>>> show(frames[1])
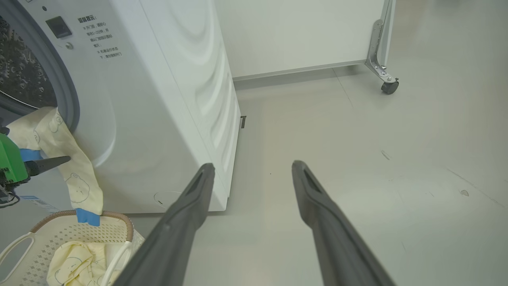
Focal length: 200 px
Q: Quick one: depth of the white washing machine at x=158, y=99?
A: 25.7cm
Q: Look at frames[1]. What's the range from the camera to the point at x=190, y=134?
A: 32.8cm
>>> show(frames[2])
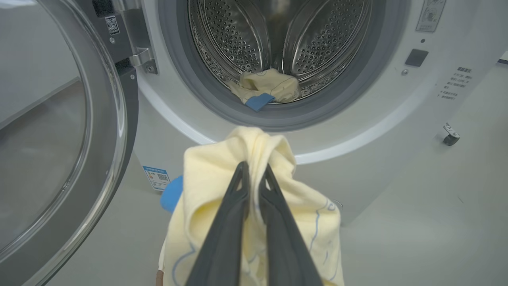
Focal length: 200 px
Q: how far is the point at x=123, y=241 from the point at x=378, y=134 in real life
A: 63.9cm
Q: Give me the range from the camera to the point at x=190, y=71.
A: 31.3cm
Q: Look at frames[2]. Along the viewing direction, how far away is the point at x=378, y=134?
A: 34.0cm
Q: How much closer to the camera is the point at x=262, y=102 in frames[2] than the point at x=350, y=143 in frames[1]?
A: 19.5cm
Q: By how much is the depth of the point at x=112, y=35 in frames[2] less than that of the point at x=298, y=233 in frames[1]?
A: 20.6cm
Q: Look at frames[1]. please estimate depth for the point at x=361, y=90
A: 74.3cm
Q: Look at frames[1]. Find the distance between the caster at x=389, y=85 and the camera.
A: 67.1cm
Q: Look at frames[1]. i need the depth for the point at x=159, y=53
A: 25.4cm
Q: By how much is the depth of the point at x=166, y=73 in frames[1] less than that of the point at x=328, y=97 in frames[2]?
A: 7.5cm
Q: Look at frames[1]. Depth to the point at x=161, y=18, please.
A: 26.2cm
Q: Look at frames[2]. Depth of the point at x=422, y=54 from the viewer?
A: 26.3cm
